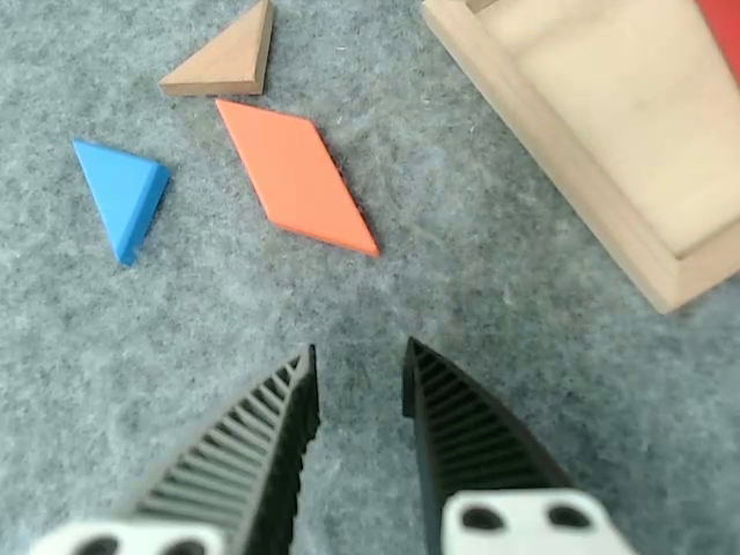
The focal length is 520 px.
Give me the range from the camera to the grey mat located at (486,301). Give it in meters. ~0.159 meters
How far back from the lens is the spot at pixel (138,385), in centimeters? ~16.7 centimeters
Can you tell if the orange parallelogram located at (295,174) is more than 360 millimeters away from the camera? No
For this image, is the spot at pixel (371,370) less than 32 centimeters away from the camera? Yes
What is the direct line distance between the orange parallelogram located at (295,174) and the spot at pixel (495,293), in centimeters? ~7.3 centimeters
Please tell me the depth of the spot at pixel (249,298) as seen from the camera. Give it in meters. ~0.168 meters
